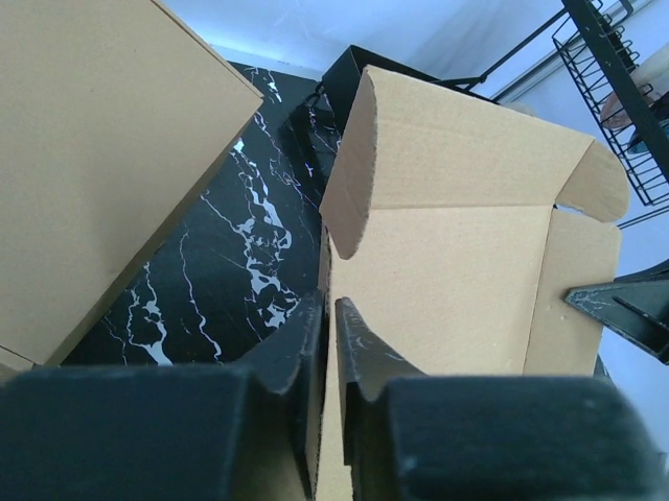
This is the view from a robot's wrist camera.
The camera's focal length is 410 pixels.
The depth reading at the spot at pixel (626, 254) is 71 centimeters.
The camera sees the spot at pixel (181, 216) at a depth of 31 centimeters.
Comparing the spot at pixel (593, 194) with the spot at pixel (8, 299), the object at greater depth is the spot at pixel (593, 194).
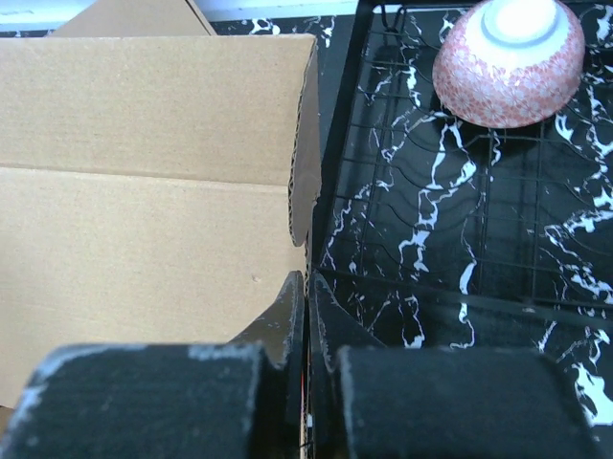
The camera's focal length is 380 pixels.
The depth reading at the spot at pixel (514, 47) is 27 centimeters.
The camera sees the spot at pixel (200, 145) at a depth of 16 centimeters.
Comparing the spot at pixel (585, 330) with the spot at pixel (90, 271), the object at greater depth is the spot at pixel (585, 330).
